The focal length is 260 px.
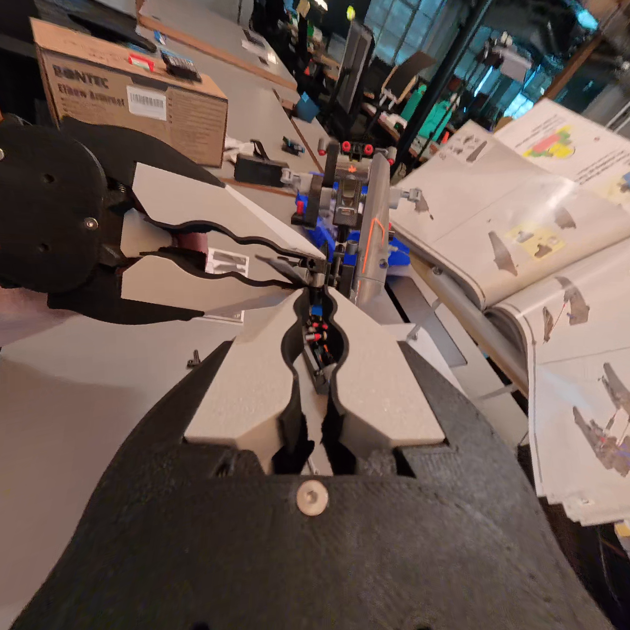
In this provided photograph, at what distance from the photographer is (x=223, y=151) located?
2.028 ft

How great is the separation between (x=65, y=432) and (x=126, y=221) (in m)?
0.238

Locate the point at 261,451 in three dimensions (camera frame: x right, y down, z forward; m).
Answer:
(-0.014, 0.035, 0.069)

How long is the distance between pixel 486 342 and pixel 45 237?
0.393 meters

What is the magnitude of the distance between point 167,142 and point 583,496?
828 mm

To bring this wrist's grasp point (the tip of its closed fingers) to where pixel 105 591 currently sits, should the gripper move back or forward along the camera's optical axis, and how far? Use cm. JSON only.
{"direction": "back", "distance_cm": 11.4}

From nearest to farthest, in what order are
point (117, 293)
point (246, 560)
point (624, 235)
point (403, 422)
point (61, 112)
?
point (246, 560), point (403, 422), point (117, 293), point (624, 235), point (61, 112)

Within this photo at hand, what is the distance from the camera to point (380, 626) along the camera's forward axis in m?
0.036

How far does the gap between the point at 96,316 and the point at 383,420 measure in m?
0.147

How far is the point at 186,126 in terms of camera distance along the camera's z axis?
1.777 ft

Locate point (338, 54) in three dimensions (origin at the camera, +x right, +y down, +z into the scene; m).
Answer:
(0.433, -4.873, 4.953)

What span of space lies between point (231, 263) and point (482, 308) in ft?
1.279

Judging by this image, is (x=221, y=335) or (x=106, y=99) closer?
(x=221, y=335)

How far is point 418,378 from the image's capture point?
8.0 cm

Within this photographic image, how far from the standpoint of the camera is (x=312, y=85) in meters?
3.526

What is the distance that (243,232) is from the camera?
138mm

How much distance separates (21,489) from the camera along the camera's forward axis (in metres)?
0.220

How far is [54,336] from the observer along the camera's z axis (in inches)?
11.74

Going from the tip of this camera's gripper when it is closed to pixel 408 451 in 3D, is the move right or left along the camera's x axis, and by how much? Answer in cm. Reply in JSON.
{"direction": "right", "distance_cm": 2.1}

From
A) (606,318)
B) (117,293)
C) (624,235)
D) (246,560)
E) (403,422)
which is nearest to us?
(246,560)

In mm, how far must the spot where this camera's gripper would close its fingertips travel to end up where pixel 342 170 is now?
97

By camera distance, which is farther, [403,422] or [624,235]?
[624,235]

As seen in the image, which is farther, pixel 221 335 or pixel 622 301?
pixel 221 335

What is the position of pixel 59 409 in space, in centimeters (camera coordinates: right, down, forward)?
(-25.2, 9.3, 26.0)

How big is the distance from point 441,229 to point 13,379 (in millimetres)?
509

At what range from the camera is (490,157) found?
37.7 cm

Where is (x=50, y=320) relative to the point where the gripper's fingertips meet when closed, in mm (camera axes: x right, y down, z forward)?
(-190, 18, 36)
